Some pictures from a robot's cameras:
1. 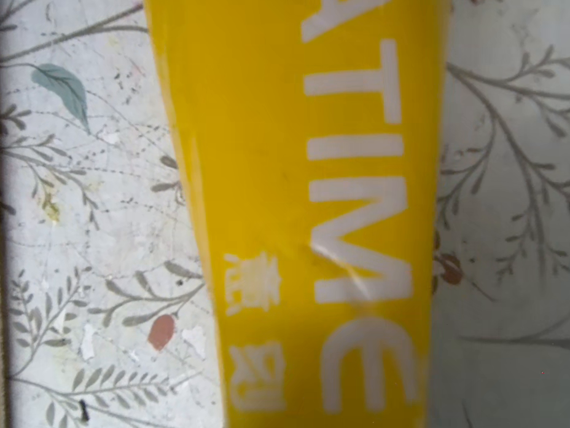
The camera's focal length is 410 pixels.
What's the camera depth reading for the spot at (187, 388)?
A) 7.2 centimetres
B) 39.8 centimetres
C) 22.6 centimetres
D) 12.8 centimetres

D

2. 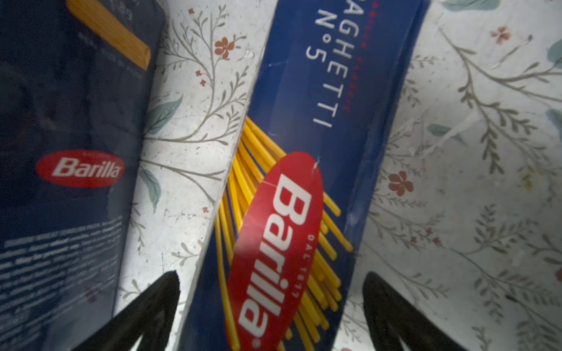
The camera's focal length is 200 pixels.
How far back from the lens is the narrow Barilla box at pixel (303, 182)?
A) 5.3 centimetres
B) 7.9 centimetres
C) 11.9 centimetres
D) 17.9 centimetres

B

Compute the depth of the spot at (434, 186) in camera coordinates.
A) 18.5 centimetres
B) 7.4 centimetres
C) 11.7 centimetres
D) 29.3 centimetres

C

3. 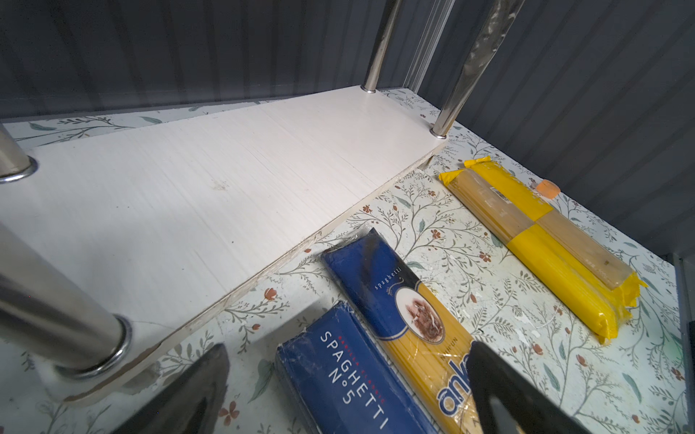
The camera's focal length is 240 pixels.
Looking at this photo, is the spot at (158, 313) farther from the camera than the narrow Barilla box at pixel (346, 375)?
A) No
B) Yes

A

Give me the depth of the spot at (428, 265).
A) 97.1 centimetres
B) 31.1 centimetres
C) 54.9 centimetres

B

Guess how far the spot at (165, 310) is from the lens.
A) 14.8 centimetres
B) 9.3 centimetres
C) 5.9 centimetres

A

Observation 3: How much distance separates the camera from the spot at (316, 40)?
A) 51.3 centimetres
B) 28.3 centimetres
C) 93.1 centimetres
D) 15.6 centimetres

A

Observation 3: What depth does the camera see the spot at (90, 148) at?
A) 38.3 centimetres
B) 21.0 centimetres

B

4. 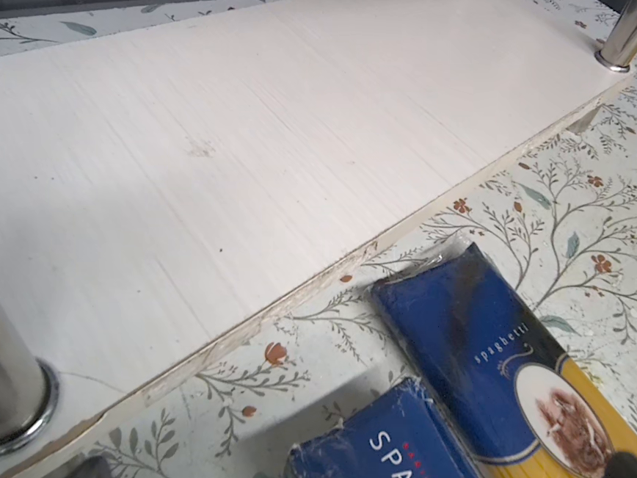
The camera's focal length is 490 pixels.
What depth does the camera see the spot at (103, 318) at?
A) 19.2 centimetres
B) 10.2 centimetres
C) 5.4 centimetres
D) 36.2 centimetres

A

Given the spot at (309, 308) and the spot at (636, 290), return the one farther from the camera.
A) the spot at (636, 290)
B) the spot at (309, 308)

A

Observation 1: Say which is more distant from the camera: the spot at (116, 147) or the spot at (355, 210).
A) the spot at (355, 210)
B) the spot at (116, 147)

B

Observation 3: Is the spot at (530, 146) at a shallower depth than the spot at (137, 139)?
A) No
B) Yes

A

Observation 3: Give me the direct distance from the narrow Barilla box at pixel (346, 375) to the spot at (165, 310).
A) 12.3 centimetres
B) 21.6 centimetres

A

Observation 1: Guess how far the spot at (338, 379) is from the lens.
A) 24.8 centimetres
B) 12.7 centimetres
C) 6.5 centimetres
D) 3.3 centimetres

C

